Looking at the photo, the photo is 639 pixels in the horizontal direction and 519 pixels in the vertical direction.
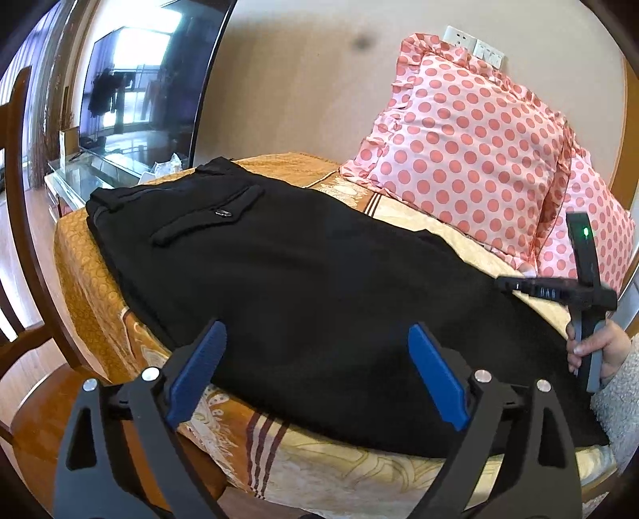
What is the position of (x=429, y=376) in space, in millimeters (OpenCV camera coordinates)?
(44, 46, 83)

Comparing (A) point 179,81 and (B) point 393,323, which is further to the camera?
(A) point 179,81

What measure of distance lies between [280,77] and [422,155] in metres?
0.474

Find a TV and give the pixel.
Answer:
(148, 80)

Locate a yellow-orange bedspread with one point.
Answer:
(92,276)

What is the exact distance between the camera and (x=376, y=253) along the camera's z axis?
0.207 metres

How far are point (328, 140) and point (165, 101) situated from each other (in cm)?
54.0

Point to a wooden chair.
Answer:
[24, 240]

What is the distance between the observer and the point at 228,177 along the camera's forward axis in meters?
0.236

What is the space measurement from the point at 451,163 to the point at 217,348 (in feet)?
1.658

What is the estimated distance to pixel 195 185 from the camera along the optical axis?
0.204 metres

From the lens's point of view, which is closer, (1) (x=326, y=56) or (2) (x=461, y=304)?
(2) (x=461, y=304)

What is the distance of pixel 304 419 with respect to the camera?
0.290 feet

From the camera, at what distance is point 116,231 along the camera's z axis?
118 millimetres

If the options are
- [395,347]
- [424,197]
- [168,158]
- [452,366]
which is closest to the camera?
[452,366]

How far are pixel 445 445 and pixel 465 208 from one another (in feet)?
1.507

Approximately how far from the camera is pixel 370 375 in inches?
4.37

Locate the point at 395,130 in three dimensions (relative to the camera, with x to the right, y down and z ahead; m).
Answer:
(0.165, -0.288, 0.464)

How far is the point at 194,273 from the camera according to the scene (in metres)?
0.123

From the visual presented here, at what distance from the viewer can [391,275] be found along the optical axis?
18.8 cm
